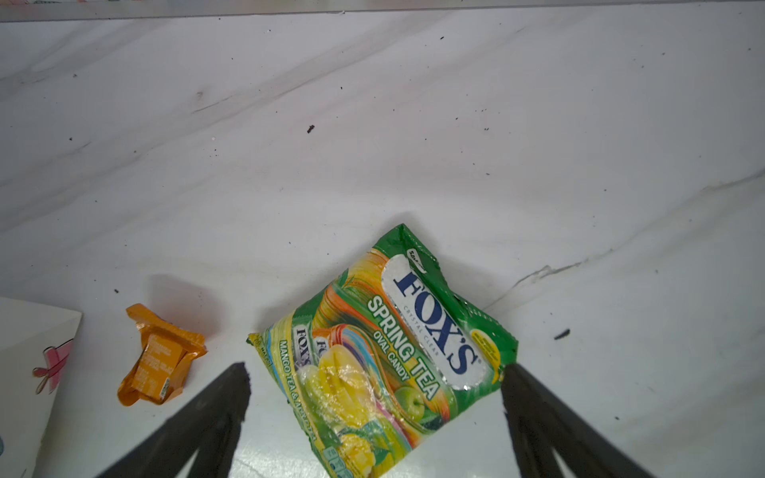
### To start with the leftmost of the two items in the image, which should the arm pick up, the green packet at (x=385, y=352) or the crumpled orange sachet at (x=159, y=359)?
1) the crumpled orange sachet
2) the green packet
1

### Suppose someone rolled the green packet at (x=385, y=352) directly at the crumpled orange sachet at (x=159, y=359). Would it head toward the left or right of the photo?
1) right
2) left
2

